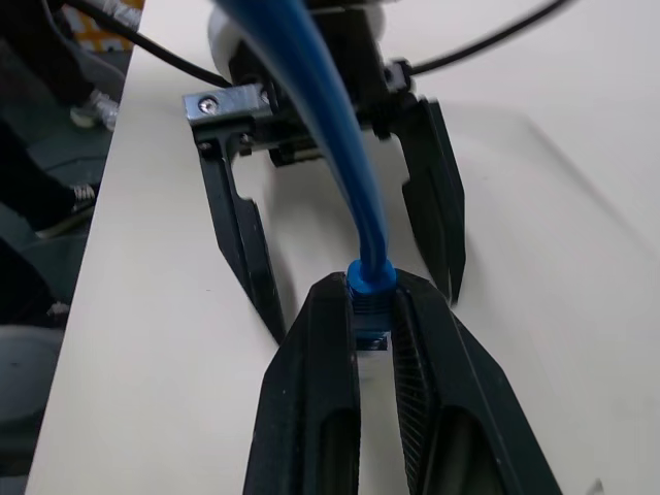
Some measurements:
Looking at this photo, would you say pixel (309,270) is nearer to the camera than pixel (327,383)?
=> No.
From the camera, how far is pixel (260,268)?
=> About 14cm from the camera.
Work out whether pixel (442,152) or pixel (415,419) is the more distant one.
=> I think pixel (442,152).
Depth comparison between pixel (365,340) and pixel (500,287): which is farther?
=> Pixel (500,287) is further away.
